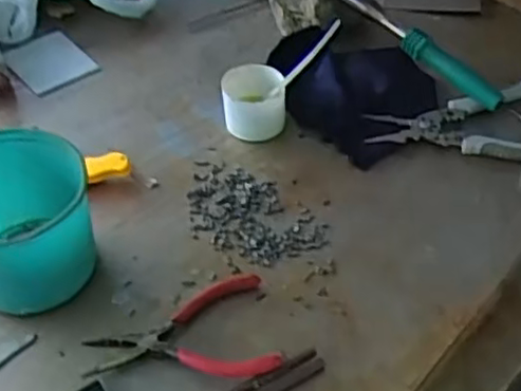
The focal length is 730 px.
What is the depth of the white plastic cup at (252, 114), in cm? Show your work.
Edges: (252, 63), (252, 142)
True size across the view ≈ 8.0 cm
Size in pixels = 142 - 63 = 79 px
Distance from the camera = focal length × true size / size in pixels = 730 × 8.0 / 79 = 73.9 cm
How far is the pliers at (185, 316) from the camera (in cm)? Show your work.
Edges: (81, 342), (252, 290)
True size across the view ≈ 14.1 cm
Size in pixels = √((252 - 81)² + (342 - 290)²) = 179 px
Distance from the camera = focal length × true size / size in pixels = 730 × 14.1 / 179 = 57.5 cm
